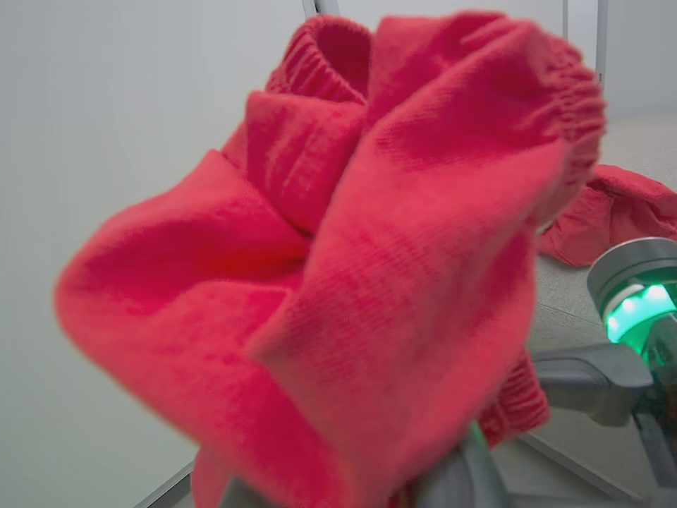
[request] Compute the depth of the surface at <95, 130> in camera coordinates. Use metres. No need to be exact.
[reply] Approx. 0.48 m.
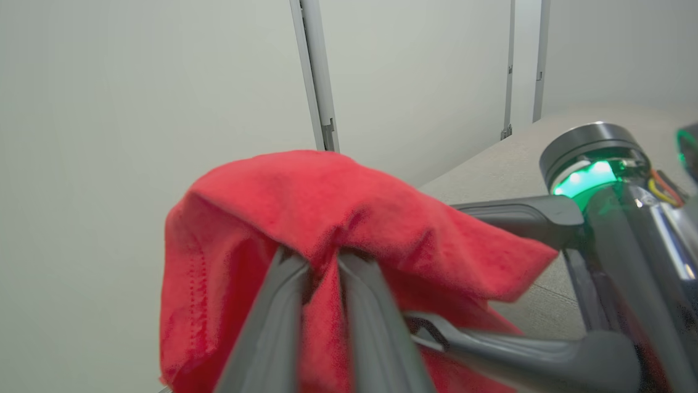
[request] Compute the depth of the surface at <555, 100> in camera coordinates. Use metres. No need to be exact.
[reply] Approx. 1.36 m.
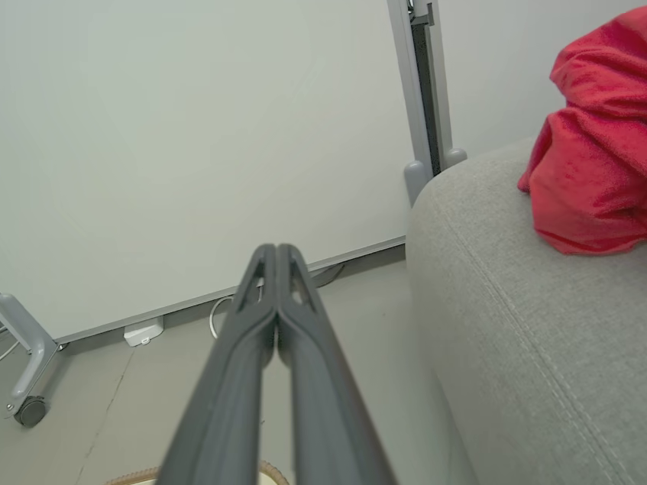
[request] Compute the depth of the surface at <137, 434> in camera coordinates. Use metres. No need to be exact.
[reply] Approx. 0.67 m.
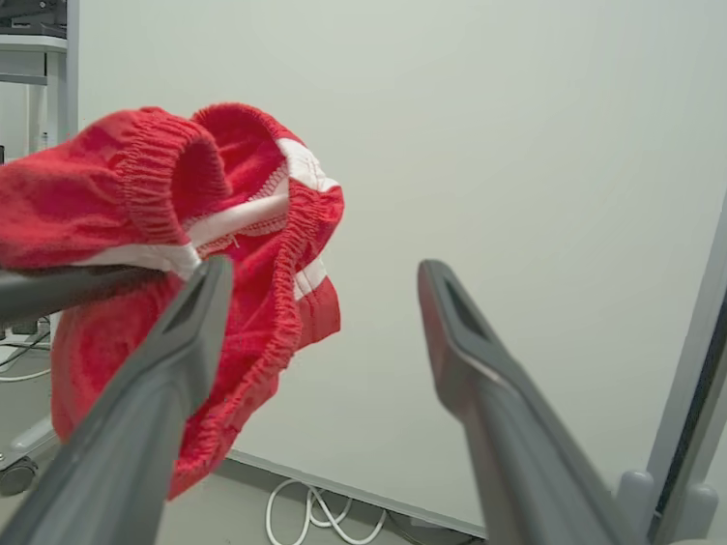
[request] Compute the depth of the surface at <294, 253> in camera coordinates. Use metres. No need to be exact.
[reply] Approx. 0.18 m.
